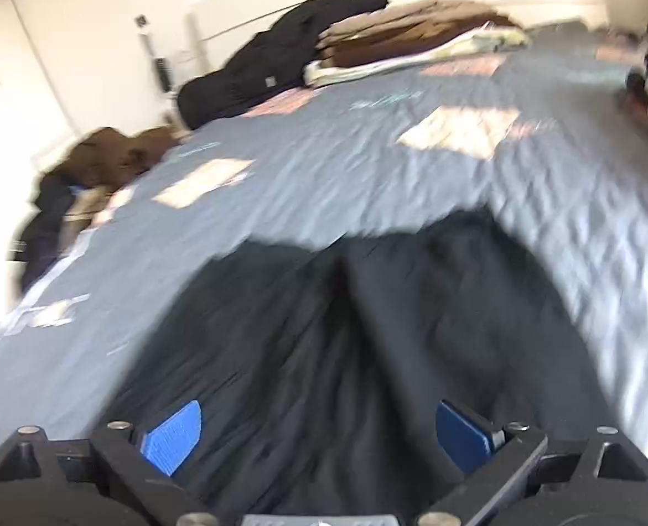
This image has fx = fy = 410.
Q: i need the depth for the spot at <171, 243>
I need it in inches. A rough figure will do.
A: Maybe 23 inches.
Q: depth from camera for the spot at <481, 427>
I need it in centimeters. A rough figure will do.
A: The spot at <481, 427> sits about 10 centimeters away.
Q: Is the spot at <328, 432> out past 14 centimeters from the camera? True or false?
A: true
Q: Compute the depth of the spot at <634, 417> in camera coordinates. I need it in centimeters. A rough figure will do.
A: Its depth is about 18 centimeters.
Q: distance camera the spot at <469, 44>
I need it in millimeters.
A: 1008 millimeters or so.
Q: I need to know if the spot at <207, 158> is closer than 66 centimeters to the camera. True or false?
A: false
